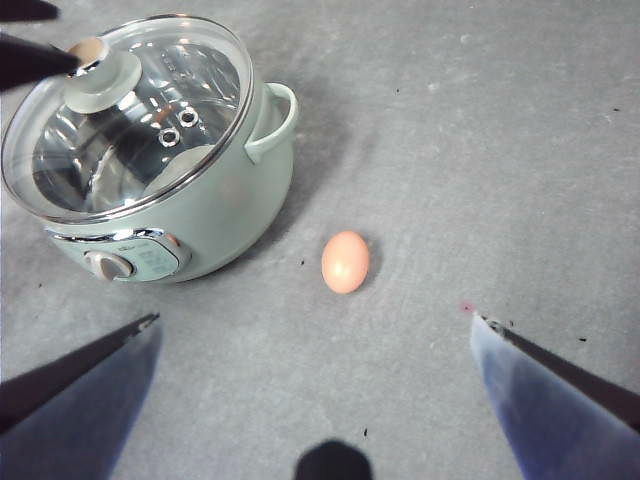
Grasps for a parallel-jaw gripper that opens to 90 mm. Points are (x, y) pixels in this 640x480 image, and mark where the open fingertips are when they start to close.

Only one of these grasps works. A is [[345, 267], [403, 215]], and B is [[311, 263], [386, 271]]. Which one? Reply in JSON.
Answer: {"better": "B", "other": "finger_hits_object"}

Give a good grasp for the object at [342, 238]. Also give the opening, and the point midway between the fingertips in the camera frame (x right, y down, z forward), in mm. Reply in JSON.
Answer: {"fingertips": [[315, 268], [381, 268]], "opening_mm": 62, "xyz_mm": [19, 28, 416]}

